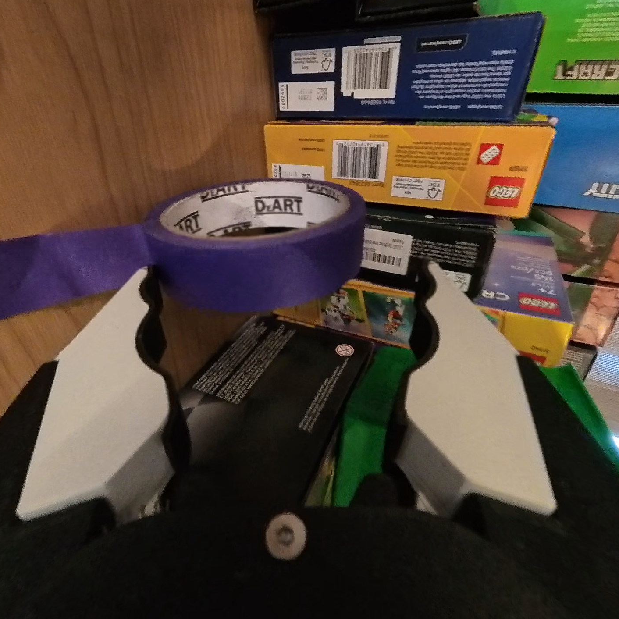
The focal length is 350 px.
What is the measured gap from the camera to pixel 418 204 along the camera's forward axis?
0.668ft

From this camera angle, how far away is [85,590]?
0.150 ft

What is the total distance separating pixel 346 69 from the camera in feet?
0.644

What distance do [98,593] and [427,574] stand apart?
0.139 ft

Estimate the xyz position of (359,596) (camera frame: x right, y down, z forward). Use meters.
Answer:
(0.006, 0.036, 0.047)

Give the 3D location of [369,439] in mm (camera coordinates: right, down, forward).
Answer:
(26, 57, 162)

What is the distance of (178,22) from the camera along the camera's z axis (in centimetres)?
14.6

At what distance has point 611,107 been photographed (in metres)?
0.251

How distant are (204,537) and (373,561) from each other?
0.024m

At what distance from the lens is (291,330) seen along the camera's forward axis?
0.241 meters

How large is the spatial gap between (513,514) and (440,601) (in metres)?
0.021

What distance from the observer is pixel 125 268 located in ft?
0.468

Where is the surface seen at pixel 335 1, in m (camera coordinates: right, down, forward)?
(0.013, -0.157, 0.171)

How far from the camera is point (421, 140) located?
186 mm

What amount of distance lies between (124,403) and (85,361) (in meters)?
0.020

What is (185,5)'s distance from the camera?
0.147 metres

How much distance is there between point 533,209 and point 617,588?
1.081 ft
